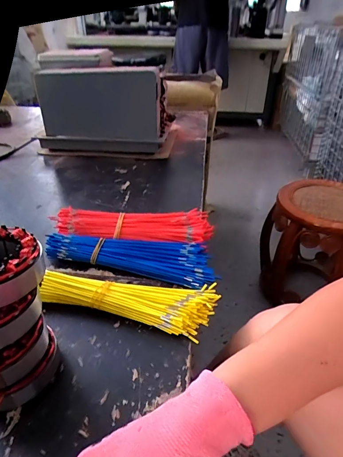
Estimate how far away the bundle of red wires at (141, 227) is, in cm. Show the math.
Endpoints: (56, 224), (212, 226)
Physical size ≈ 26.5 cm
Apparent size = sqrt((212 - 56)^2 + (226 - 224)^2) = 156 px
Focal length ≈ 320 px
Depth = focal length * physical size / apparent size = 320 * 26.5 / 156 = 54.4 cm
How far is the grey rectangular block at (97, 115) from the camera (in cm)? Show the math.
Endpoints: (40, 110), (159, 110)
Physical size ≈ 29.5 cm
Apparent size = 159 - 40 = 119 px
Depth = focal length * physical size / apparent size = 320 * 29.5 / 119 = 79.3 cm
